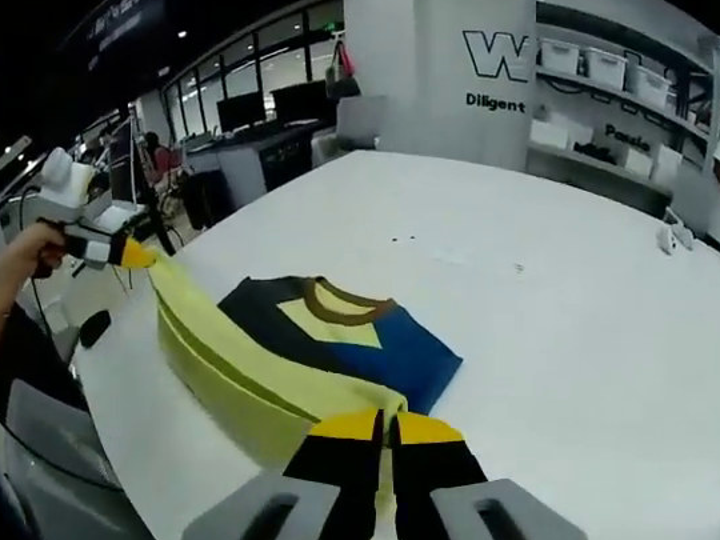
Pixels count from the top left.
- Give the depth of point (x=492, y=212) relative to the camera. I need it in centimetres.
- ~52.9 centimeters
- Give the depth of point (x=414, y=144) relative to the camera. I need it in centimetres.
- ~108.0 centimeters
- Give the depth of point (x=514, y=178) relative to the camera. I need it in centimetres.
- ~67.1 centimeters
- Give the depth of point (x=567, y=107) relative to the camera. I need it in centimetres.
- ~106.3 centimeters
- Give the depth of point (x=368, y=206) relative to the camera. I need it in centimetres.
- ~59.4 centimeters
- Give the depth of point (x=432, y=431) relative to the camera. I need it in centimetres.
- ~8.5 centimeters
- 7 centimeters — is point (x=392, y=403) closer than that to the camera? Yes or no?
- No
